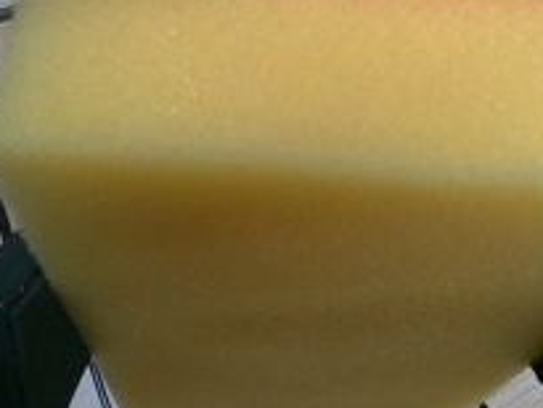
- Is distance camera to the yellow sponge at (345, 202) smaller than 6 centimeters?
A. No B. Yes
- B
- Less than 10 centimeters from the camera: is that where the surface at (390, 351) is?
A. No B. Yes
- B
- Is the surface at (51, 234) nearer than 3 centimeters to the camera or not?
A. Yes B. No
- B
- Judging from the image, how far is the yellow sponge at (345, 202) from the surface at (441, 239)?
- 1.0 centimeters.
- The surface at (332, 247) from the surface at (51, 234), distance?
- 2.5 centimeters.
